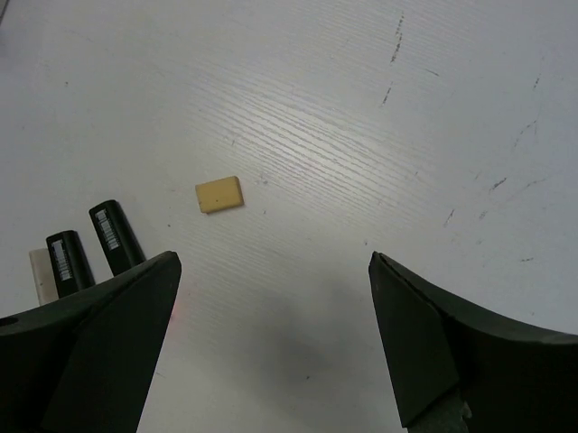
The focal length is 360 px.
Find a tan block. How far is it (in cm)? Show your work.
Position in the image: (219, 194)
Endpoints: (198, 200), (241, 190)
Span in the image = √((241 − 198)² + (200 − 190)²) = 44 px
Physical span ≈ 3.4 cm
Distance from the camera = focal length × physical span ÷ span in the image = 360 × 3.4 ÷ 44 = 27.8 cm
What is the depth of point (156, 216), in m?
0.287
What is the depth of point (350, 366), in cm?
27.4
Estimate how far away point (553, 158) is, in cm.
26.0
